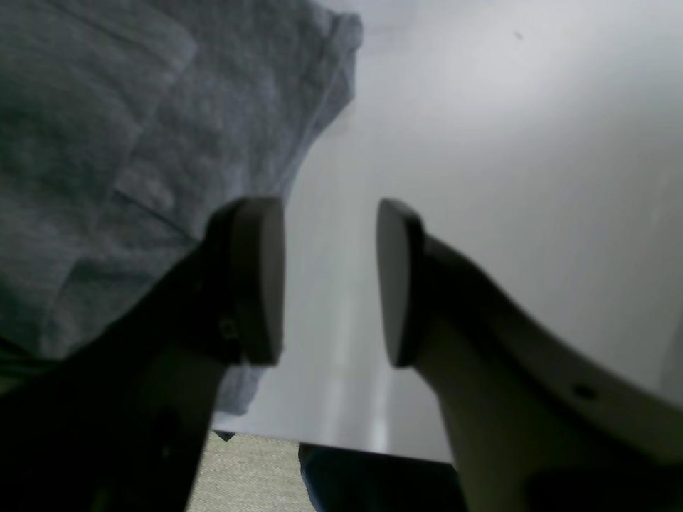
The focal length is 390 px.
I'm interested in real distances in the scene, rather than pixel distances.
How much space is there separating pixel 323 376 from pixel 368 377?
1.17 inches

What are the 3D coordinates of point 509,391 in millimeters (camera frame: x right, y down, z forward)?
(26, 21, 62)

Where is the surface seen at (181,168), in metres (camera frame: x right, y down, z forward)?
(-0.075, -0.041, 0.180)

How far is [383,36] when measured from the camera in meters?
0.211

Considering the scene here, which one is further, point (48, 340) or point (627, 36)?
point (627, 36)

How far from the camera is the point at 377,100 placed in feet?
0.704

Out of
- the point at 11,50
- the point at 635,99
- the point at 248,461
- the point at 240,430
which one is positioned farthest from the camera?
the point at 248,461

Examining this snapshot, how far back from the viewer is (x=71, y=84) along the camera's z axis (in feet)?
0.519

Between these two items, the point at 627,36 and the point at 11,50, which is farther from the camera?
the point at 627,36

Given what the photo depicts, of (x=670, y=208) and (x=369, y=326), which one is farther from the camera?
(x=670, y=208)

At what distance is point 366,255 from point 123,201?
12.8cm

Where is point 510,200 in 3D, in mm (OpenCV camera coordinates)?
(111, -36, 260)

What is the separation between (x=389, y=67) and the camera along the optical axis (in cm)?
21.5

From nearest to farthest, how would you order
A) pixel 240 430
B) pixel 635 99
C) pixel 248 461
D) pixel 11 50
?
pixel 11 50
pixel 240 430
pixel 635 99
pixel 248 461

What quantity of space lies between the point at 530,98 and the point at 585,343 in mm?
190

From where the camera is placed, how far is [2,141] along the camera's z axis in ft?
0.495

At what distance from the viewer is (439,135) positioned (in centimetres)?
23.3

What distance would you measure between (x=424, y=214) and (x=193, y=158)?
0.133 m

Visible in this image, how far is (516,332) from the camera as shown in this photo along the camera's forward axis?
6.7cm

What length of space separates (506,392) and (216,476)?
1.107 meters

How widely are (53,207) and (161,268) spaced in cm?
5.0

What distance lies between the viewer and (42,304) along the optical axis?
16.5 cm

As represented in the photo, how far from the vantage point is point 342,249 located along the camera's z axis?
0.221 m
